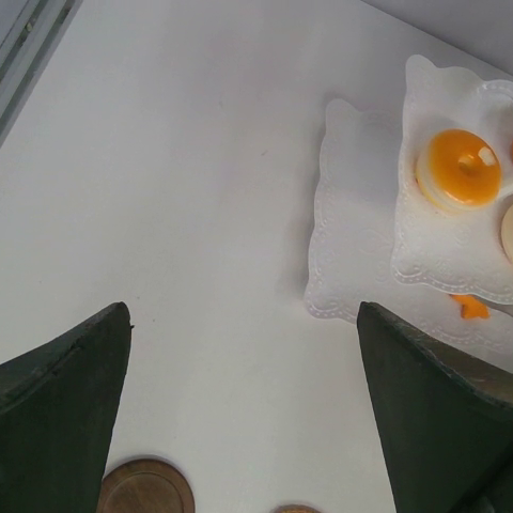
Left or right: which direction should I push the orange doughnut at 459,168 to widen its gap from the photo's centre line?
Right.

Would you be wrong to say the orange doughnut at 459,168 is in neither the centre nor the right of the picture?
Yes.

